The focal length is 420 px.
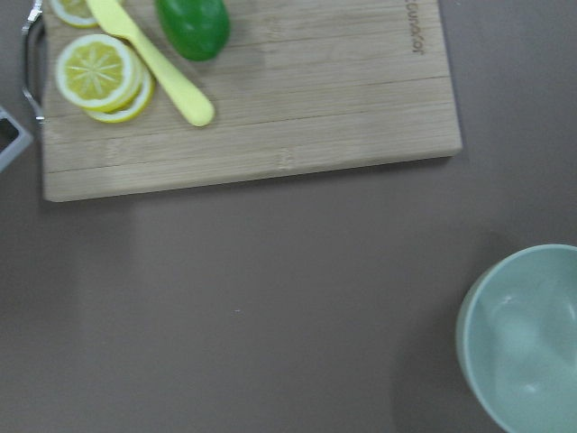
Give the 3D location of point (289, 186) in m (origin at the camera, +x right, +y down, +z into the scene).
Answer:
(0.001, -0.027, 0.344)

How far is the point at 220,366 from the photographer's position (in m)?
0.322

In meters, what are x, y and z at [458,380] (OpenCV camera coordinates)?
(0.134, 0.127, 0.330)

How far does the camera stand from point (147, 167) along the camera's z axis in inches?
12.78

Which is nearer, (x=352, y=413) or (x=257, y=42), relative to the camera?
(x=352, y=413)

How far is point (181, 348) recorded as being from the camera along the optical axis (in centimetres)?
32.3

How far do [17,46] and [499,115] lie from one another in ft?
1.355

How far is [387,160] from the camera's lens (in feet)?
1.116

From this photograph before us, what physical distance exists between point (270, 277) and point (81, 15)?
257 mm

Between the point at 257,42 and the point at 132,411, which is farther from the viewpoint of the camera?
the point at 257,42

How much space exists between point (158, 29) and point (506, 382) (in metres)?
0.394

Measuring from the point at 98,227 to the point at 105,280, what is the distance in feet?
0.139

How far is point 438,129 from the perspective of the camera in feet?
1.118

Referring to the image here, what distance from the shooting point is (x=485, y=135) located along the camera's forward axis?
0.358 metres

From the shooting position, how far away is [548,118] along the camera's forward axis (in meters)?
0.363

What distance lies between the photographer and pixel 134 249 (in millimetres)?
331

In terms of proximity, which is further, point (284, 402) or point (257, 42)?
point (257, 42)

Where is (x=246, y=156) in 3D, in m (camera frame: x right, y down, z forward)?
(-0.033, -0.049, 0.330)

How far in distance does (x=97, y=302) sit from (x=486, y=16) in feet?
1.346

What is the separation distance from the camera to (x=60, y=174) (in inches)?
12.63

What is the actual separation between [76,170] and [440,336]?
313 mm
